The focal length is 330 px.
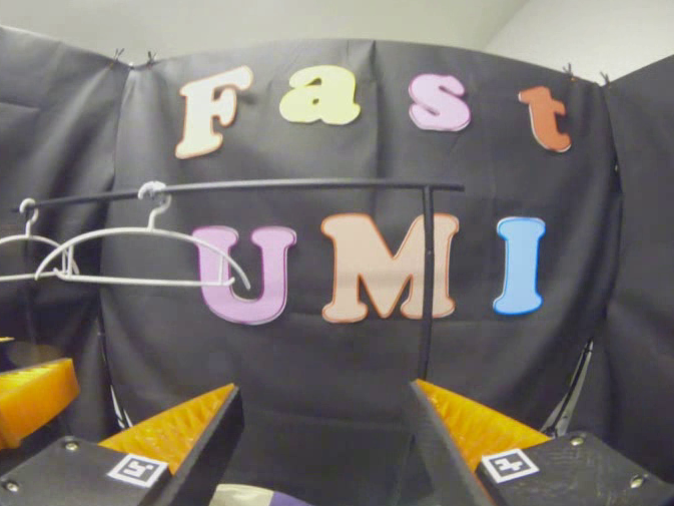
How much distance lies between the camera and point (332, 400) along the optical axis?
2.631ft

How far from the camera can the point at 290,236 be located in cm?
82.7

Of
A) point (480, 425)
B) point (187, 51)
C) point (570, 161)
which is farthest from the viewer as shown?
point (187, 51)

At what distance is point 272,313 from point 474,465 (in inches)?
31.18

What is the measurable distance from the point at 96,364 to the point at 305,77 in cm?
120.6

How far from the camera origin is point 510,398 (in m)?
0.775

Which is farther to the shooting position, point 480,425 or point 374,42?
point 374,42

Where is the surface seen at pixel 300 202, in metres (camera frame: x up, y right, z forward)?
(0.149, -0.094, 0.829)

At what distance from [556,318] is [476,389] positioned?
33.3 centimetres

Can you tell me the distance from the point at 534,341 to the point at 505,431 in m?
0.879

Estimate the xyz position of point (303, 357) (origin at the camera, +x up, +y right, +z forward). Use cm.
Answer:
(-31.6, -8.6, 81.5)

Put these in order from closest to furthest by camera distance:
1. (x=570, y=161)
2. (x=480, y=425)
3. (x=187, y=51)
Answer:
(x=480, y=425) → (x=570, y=161) → (x=187, y=51)

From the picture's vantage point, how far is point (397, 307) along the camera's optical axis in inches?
32.14

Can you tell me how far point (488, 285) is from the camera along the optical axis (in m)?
0.793

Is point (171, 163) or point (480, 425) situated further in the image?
point (171, 163)

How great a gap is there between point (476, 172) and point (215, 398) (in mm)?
870

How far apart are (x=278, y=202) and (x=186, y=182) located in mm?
306

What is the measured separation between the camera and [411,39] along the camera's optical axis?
2.852ft

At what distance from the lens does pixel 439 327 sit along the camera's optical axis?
80.4 cm

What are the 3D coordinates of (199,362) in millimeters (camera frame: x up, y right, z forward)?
(-359, -394, 820)

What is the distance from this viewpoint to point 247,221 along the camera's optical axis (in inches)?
33.12

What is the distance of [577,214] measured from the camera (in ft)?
2.523
